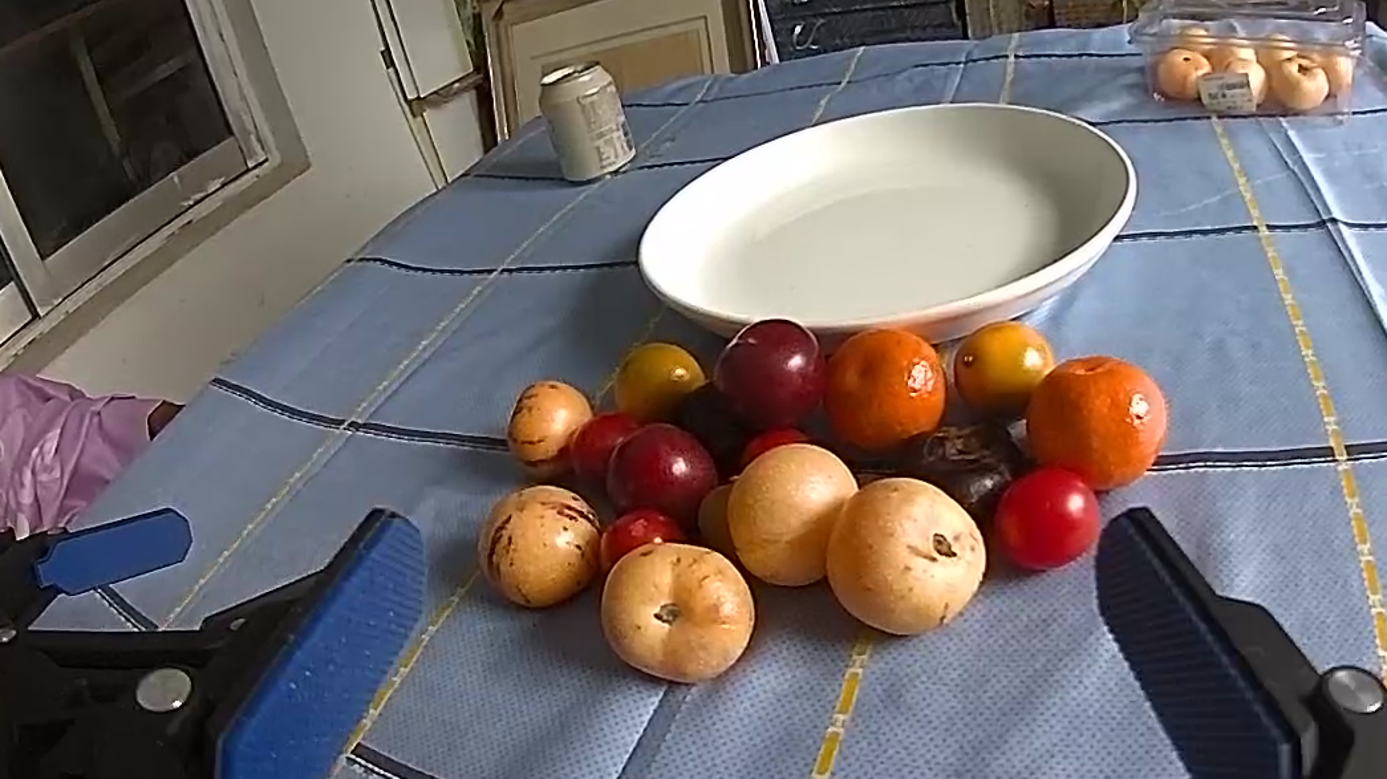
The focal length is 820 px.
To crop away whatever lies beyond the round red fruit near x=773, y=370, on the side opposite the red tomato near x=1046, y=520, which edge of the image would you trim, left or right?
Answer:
left
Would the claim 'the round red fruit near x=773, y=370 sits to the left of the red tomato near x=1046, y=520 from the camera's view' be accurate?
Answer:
yes
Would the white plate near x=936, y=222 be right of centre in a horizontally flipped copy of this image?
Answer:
no
